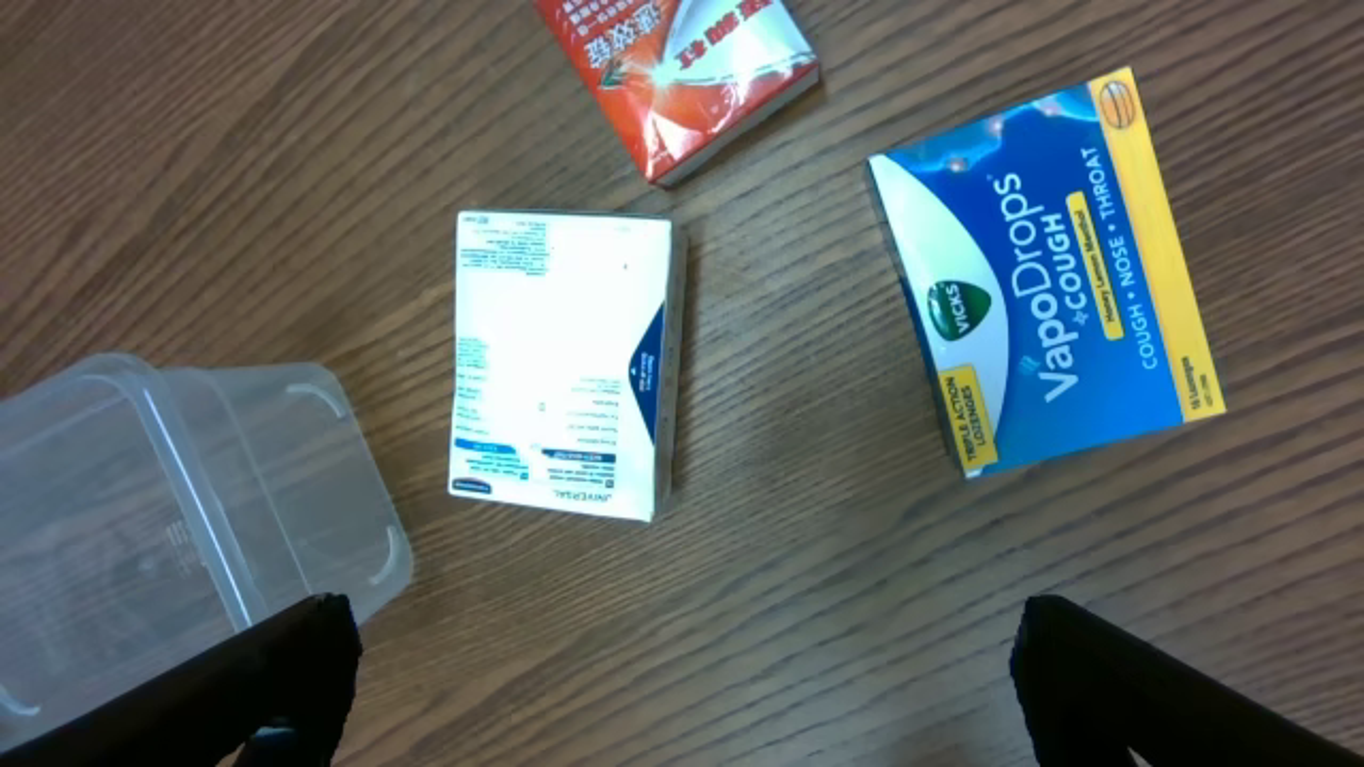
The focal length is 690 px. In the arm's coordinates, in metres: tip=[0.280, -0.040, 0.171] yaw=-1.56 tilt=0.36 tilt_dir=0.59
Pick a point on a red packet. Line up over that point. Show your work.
Red packet: at (693, 64)
Going straight down, the gripper lands at: (770, 410)
Error right in the picture ≈ -0.027 m
Error up in the picture ≈ 0.122 m
Picture right, in the arm's axes = (cos(yaw), sin(yaw)) = (cos(-1.56), sin(-1.56)) = (0.011, -1.000)
Picture up, in the arm's axes = (-sin(yaw), cos(yaw)) = (1.000, 0.011)
Move = error right × picture right + error up × picture up = -0.027 × (0.011, -1.000) + 0.122 × (1.000, 0.011) = (0.122, 0.028) m
Goal = tip + move = (0.280, -0.040) + (0.122, 0.028) = (0.402, -0.012) m
Distance to move = √(0.122² + 0.028²) = 0.125 m
Already lined up (within 0.02 m)? 0.125 ≥ 0.02, so no
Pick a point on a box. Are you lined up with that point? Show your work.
Box: at (1026, 205)
Going straight down, the gripper lands at: (770, 410)
Error right in the picture ≈ 0.081 m
Error up in the picture ≈ 0.075 m
Picture right, in the arm's axes = (cos(yaw), sin(yaw)) = (cos(-1.56), sin(-1.56)) = (0.011, -1.000)
Picture up, in the arm's axes = (-sin(yaw), cos(yaw)) = (1.000, 0.011)
Move = error right × picture right + error up × picture up = 0.081 × (0.011, -1.000) + 0.075 × (1.000, 0.011) = (0.076, -0.080) m
Goal = tip + move = (0.280, -0.040) + (0.076, -0.080) = (0.356, -0.120) m
Distance to move = √(0.076² + (-0.080)²) = 0.110 m
Lined up (within 0.02 m)? 0.110 ≥ 0.02, so no
